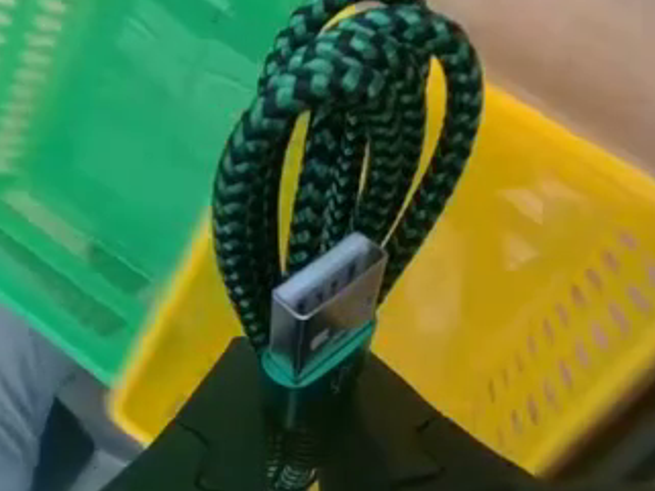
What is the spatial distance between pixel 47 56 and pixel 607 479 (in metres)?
0.25

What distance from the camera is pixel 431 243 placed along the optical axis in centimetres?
23.2

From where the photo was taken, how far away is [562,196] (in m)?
0.22

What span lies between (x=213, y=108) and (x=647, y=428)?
0.18 meters

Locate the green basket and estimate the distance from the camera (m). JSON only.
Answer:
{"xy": [82, 123], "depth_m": 0.253}

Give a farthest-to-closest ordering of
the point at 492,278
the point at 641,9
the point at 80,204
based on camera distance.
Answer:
the point at 80,204, the point at 492,278, the point at 641,9

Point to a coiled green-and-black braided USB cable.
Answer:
(347, 104)

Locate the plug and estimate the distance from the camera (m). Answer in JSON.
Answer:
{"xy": [290, 365], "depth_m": 0.079}

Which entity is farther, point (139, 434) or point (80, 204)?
point (80, 204)

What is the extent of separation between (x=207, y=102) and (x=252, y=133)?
0.17 metres

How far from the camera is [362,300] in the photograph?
0.08 meters

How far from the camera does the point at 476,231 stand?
227 mm

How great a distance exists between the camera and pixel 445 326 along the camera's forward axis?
0.24 meters

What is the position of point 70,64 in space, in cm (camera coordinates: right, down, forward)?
(-10.1, -7.1, 24.7)

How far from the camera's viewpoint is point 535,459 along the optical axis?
0.19 metres

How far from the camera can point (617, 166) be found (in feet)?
0.54

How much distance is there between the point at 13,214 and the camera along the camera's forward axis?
251 mm

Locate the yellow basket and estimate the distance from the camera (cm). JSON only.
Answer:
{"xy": [594, 320], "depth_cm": 20.0}

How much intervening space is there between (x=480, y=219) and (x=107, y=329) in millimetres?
132

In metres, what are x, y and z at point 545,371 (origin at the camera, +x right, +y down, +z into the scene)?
(0.063, 0.037, 0.207)

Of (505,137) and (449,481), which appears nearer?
(449,481)
